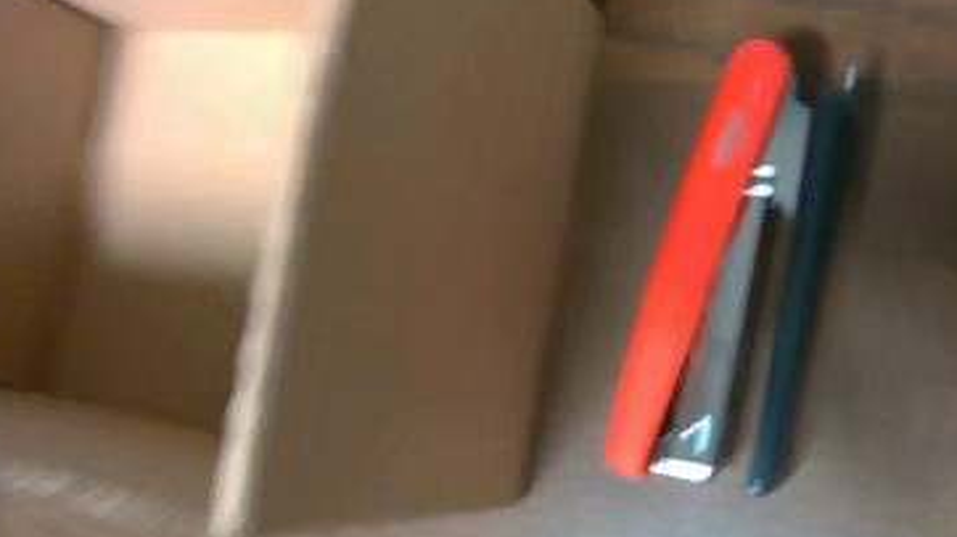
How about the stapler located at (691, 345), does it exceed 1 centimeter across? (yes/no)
Yes.
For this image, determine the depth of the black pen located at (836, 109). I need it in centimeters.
Around 19.5 centimeters.
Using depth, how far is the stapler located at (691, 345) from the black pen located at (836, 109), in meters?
Around 0.063 meters.
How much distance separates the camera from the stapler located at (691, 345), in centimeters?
Around 19.5 centimeters.
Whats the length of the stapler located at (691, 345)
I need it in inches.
Around 3.9 inches.
